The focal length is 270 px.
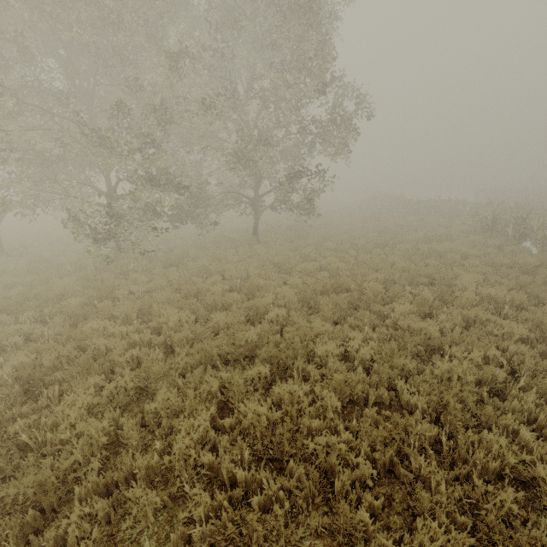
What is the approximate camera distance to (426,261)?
1170 centimetres

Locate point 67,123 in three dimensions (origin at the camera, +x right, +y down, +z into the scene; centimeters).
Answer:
(-967, -703, 1281)

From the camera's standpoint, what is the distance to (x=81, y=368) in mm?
5113

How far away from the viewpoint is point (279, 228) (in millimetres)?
18688

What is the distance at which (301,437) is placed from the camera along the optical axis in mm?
3752

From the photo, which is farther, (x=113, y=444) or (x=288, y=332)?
(x=288, y=332)

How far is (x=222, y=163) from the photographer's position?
12922mm

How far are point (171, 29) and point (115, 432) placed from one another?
43.6 ft

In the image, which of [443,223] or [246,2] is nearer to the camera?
[246,2]

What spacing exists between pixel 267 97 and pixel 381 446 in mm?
13561

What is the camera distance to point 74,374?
497 cm

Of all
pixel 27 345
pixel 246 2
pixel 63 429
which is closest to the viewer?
pixel 63 429

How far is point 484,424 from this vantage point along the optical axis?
4270 millimetres

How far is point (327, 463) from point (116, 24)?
14606 mm

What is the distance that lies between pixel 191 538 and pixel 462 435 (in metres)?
3.74

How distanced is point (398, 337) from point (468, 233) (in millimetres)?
14207

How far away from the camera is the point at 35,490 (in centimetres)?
314

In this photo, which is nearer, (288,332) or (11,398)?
(11,398)

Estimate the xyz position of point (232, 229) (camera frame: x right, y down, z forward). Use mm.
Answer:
(-3008, -3194, 19844)

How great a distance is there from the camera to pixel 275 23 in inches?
419

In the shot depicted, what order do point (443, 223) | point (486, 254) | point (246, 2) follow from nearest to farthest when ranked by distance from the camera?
point (246, 2)
point (486, 254)
point (443, 223)

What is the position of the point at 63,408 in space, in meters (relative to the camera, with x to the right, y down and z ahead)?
(-3.31, 2.12, 4.32)

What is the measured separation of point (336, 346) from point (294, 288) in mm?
3776
